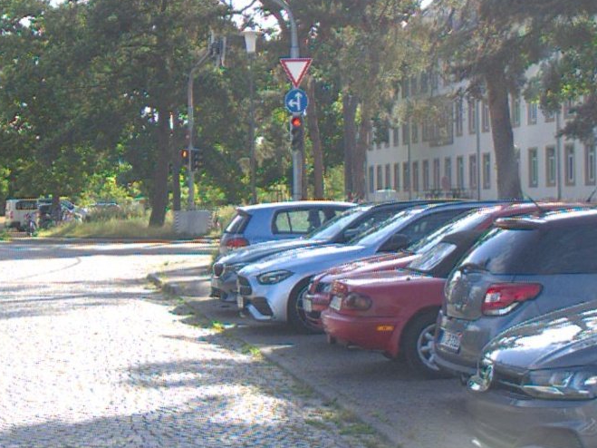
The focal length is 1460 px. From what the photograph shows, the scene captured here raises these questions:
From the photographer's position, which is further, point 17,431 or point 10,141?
point 10,141

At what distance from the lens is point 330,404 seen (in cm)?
1179

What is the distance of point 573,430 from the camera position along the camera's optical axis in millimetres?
7744

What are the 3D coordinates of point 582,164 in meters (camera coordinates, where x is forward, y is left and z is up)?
(80.99, -14.94, 3.03)

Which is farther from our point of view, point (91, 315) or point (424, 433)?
point (91, 315)

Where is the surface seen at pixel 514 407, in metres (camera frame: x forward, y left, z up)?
(8.02, -1.13, -0.92)

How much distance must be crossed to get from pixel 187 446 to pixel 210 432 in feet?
2.05

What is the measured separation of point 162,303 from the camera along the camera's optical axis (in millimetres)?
22926

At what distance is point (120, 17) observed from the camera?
6262 centimetres

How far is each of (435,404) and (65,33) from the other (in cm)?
6811

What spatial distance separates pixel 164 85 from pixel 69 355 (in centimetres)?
4950

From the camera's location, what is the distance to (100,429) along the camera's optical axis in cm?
989

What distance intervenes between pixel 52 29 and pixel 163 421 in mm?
70066

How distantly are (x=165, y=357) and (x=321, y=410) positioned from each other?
341 centimetres

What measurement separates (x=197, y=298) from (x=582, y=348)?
53.0 feet

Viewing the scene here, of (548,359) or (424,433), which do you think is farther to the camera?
(424,433)

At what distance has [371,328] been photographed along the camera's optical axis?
13.2m

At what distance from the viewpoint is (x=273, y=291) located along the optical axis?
1764 centimetres

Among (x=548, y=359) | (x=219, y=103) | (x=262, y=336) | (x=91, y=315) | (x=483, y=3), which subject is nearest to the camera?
(x=548, y=359)

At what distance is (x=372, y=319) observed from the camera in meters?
13.2

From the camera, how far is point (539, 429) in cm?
782

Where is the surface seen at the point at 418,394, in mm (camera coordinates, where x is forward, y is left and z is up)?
(12181, -959, -1323)

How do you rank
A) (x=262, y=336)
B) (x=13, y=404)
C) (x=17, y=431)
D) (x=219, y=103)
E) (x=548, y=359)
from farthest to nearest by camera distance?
(x=219, y=103) > (x=262, y=336) > (x=13, y=404) > (x=17, y=431) > (x=548, y=359)
